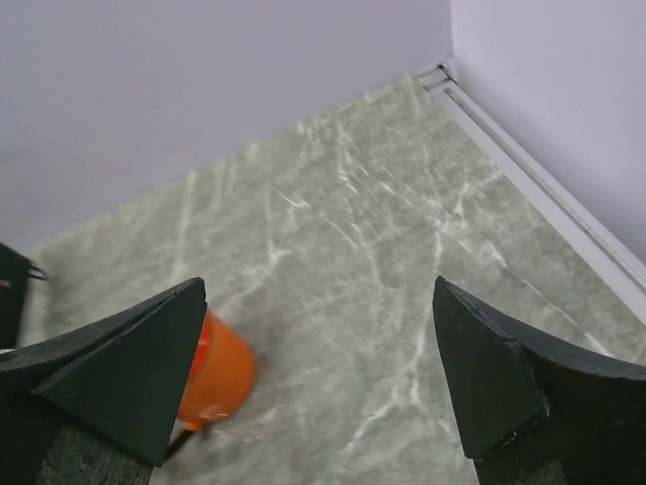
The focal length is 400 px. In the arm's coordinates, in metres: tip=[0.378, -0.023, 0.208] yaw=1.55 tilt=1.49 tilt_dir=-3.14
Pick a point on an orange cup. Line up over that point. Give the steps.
Orange cup: pixel (220, 374)
Spot straight below the gripper: (396, 409)
Gap right in the picture ≈ -0.124 m
Gap up in the picture ≈ 0.018 m
Picture right, in the arm's axes = (cos(yaw), sin(yaw)) = (cos(1.55), sin(1.55)) = (0.021, 1.000)
Picture up, in the arm's axes = (-sin(yaw), cos(yaw)) = (-1.000, 0.021)
Move = gap right × picture right + gap up × picture up = -0.124 × (0.021, 1.000) + 0.018 × (-1.000, 0.021) = (-0.021, -0.124) m
Goal = tip + move = (0.378, -0.023) + (-0.021, -0.124) = (0.357, -0.147) m
Length of the move = √((-0.021)² + (-0.124)²) = 0.126 m
Lined up to begin with (within 0.02 m)? 0.126 ≥ 0.02, so no
